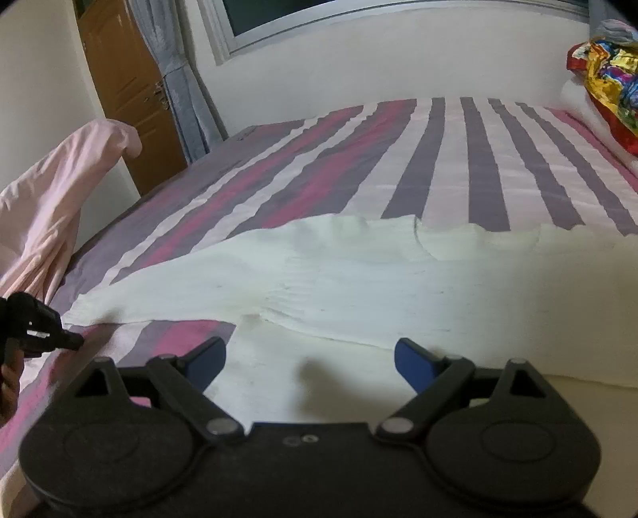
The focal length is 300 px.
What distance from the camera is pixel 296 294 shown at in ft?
0.896

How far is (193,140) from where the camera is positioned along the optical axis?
49.63 inches

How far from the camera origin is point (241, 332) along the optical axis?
0.829 feet

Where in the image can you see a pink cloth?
(51, 207)

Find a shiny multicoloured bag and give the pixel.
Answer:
[610,75]

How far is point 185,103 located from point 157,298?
1.228 meters

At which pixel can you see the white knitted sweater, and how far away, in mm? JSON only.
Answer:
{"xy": [359, 278], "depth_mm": 268}

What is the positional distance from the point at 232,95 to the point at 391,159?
1.097 meters

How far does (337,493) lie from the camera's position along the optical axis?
39 millimetres

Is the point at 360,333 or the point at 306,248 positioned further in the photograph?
the point at 306,248

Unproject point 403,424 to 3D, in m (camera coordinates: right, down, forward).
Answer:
(0.020, 0.033, 0.056)

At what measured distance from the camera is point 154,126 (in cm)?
147.6

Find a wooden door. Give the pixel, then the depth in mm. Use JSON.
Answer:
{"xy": [128, 79], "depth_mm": 1296}

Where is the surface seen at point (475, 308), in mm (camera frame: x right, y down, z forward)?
(127, 29, 206)

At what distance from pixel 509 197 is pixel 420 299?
21.8cm

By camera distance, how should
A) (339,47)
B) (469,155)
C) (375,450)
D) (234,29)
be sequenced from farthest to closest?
(234,29), (339,47), (469,155), (375,450)

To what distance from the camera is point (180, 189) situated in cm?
73.6

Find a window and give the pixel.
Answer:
(279, 12)

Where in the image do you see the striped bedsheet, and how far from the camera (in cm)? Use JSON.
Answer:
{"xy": [458, 158], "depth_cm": 43.8}

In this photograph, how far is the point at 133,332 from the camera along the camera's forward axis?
0.303m

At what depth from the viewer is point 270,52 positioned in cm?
100.8

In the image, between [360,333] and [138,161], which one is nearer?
[360,333]

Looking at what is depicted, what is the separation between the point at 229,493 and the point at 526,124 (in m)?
0.845
